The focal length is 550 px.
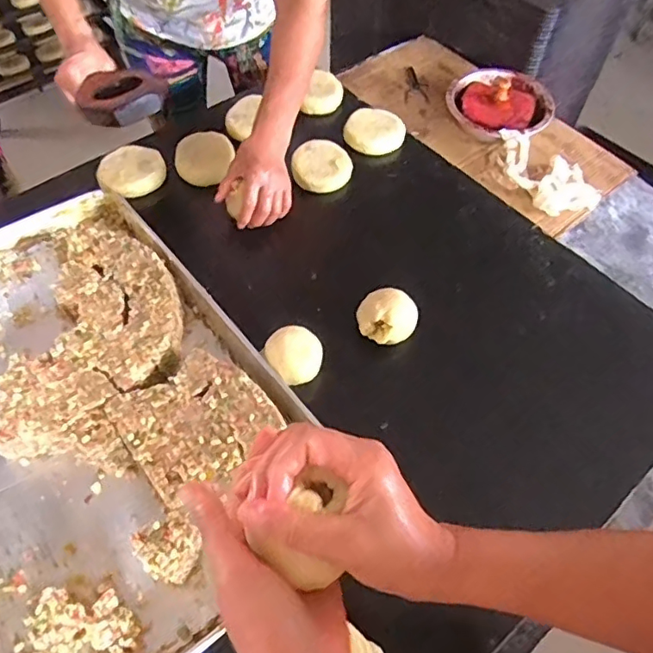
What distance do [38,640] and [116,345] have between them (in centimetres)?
31.5

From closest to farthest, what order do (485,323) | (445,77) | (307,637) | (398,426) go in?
(307,637) < (398,426) < (485,323) < (445,77)

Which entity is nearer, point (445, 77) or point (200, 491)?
point (200, 491)

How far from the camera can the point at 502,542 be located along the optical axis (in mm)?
330

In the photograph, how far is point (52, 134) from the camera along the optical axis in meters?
2.05

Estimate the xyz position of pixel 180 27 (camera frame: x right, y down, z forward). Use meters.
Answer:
(-0.264, -0.540, 1.000)

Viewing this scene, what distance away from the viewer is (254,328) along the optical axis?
773 mm

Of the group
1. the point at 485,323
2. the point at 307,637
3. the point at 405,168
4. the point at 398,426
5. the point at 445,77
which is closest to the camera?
the point at 307,637

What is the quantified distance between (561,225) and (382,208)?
297 mm

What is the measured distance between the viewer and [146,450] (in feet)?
1.99

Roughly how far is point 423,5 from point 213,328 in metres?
0.89

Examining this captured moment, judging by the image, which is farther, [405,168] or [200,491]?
[405,168]

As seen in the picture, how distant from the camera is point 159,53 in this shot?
1.11 meters

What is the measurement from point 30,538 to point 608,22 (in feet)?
4.55

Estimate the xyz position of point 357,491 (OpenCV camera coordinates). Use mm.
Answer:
(17, 90, 301)

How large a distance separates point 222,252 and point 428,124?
46.2 cm

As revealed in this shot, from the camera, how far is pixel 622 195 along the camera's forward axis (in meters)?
0.96

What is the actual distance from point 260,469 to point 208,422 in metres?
0.33

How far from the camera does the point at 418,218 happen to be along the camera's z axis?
873mm

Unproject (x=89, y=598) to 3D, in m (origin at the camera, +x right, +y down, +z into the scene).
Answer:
(-0.242, 0.277, 0.564)

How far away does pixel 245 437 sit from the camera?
0.62 metres

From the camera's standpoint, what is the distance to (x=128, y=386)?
0.65 m
